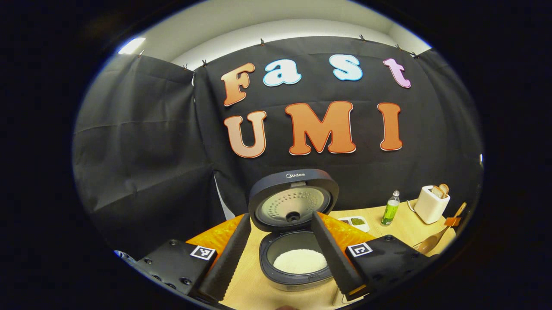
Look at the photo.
[request] Given the rice cooker at pixel 294,196 and point 179,148, return the one closer to the camera.
[reply] The rice cooker at pixel 294,196 is in front.
[request] Depth to point 336,237, please.
[reply] Maybe 8.4 cm.
[request] I wonder if point 331,85 is further away from the camera than point 291,243. (yes/no)
[reply] Yes.
